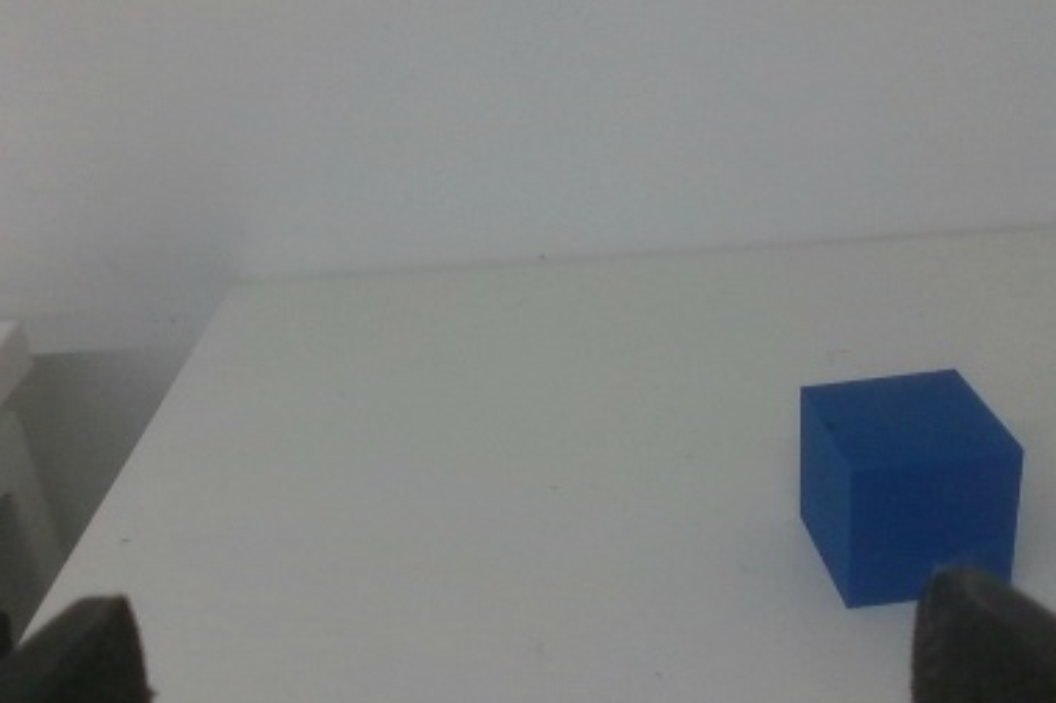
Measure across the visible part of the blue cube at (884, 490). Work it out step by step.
Physical span: about 6.9 cm
Edge pixels: (802, 500), (1020, 475)
Span in pixels = sqrt((1020 - 802)^2 + (500 - 475)^2) = 219 px
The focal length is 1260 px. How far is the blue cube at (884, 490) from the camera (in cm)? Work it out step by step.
Depth = focal length * physical span / span in pixels = 1260 * 6.9 / 219 = 39.7 cm
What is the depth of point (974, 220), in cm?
62.8
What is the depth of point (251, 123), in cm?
62.5
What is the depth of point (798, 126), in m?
0.610
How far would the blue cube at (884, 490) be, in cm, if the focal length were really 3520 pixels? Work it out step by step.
Depth = focal length * physical span / span in pixels = 3520 * 6.9 / 219 = 110.9 cm
